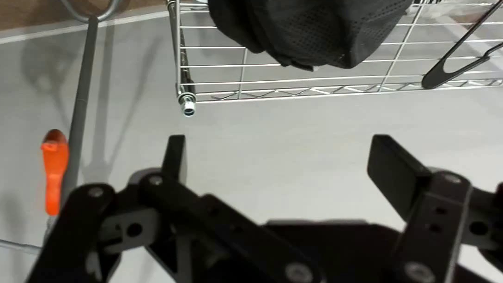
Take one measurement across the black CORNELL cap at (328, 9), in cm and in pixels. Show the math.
Real size: about 20.0 cm
Edges: (209, 9), (405, 9)
Size in the image = 405 - 209 = 196 px
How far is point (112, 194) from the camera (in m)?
0.109
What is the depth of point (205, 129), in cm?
90.7
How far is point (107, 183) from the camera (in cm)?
80.8
